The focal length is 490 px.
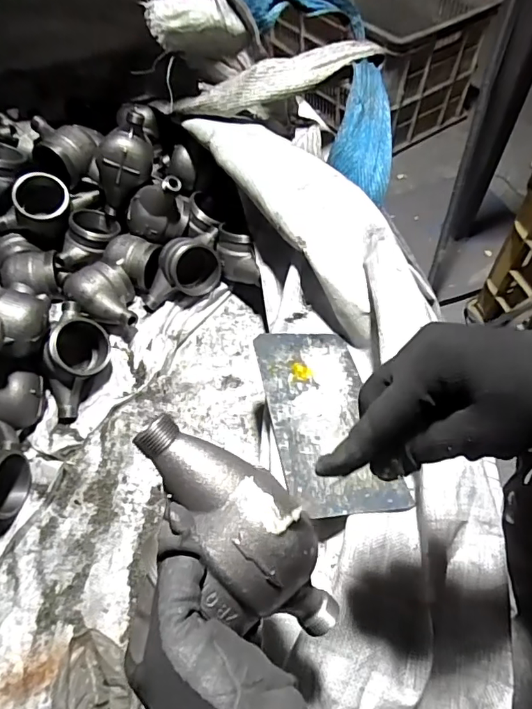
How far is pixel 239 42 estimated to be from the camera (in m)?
0.708

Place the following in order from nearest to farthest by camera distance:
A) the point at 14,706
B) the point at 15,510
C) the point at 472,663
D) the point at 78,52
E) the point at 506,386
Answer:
1. the point at 506,386
2. the point at 472,663
3. the point at 14,706
4. the point at 15,510
5. the point at 78,52

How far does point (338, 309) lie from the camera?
599mm

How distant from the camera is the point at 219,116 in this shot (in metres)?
0.746

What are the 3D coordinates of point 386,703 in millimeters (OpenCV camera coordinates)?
(91, 262, 371)

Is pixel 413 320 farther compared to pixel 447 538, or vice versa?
pixel 413 320

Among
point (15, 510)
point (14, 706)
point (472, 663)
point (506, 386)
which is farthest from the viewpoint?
point (15, 510)

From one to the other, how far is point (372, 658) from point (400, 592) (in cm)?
5.8

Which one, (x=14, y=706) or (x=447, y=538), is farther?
(x=14, y=706)

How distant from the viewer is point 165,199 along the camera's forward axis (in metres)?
0.756

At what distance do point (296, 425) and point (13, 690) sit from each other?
1.297 ft

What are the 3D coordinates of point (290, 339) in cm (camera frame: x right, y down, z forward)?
(3.0, -1.8, 60.4)

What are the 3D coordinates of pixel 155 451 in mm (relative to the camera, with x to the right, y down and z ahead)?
(-62, 55, 277)

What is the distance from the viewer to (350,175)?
2.180ft

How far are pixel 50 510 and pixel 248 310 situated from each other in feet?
1.295

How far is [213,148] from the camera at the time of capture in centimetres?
72.5

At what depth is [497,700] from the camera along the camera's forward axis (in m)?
0.383

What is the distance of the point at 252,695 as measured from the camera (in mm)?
211

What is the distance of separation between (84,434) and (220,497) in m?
0.453

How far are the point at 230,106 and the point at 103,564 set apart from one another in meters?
0.643

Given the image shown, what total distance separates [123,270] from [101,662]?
505 millimetres

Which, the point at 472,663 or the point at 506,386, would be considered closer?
the point at 506,386

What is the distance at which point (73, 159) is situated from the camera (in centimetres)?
76.8
